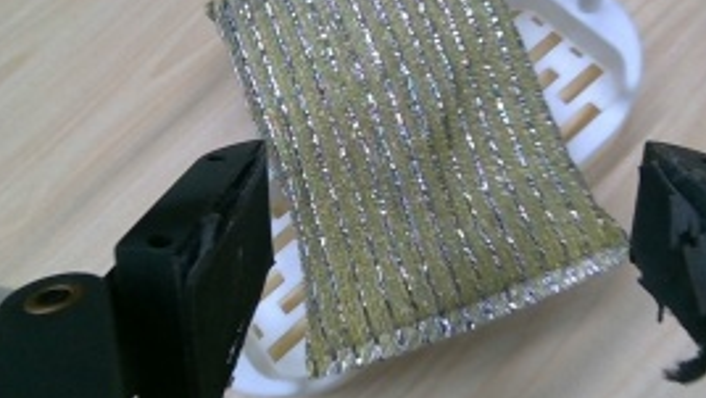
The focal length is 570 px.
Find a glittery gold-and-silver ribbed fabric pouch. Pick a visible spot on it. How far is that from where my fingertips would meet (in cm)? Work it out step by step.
Where the fingertips would meet: at (455, 183), depth: about 11.2 cm
Glittery gold-and-silver ribbed fabric pouch: at (451, 222), depth: about 15.9 cm
Ahead = object depth - fingertip depth = 15.9 - 11.2 = 4.7 cm
Right of the fingertips: about 0.4 cm
Down from the fingertips: about 1.4 cm
Total distance = sqrt(ahead^2 + right^2 + down^2) = sqrt(4.7^2 + 0.4^2 + 1.4^2) = 4.9 cm
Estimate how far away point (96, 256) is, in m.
0.21
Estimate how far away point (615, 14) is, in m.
0.18
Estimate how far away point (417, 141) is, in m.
0.17
